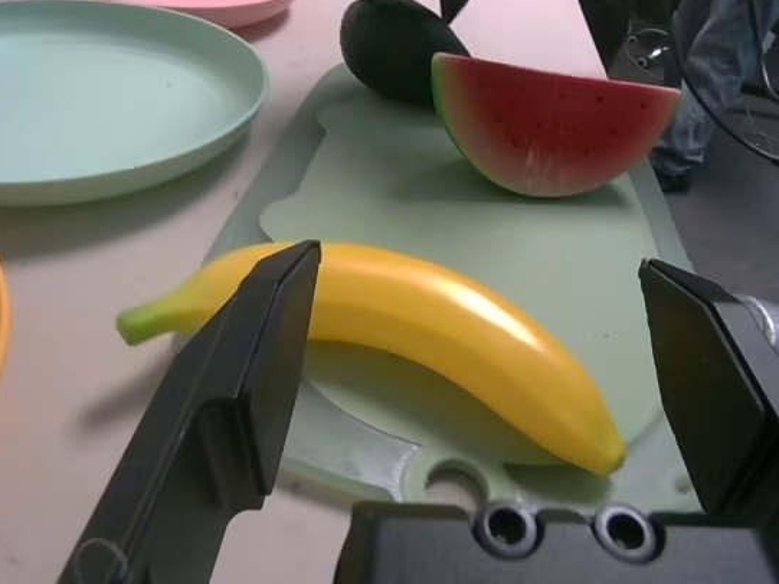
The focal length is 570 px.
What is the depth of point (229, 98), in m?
0.31
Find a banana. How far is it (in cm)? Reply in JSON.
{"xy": [399, 303], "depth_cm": 17.9}
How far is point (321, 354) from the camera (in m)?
0.19
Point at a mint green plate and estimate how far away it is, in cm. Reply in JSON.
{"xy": [102, 100], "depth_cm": 29.7}
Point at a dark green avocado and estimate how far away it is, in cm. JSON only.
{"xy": [393, 36], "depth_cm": 32.7}
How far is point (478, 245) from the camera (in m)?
0.26
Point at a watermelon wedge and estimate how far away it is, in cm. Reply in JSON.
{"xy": [543, 133], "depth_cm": 28.8}
